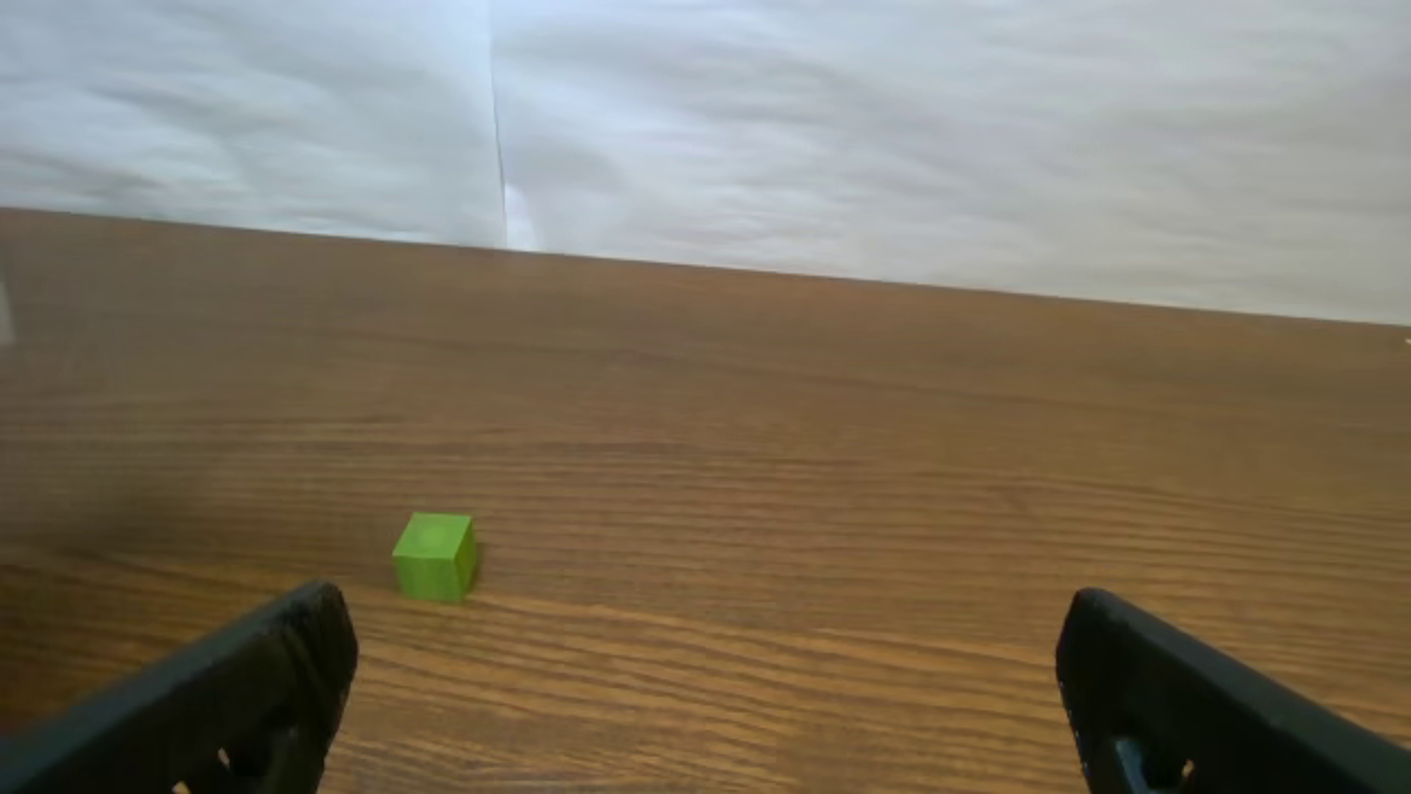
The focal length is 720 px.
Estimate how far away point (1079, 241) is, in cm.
59.5
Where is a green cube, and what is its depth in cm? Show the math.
Pixel: (433, 554)
Edges: (434, 514), (434, 598)
Size in pixels = 598 - 514 = 84 px
Real size: about 3.6 cm
Depth = focal length * real size / size in pixels = 720 * 3.6 / 84 = 30.9 cm
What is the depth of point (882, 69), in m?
0.535
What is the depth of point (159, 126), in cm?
61.6
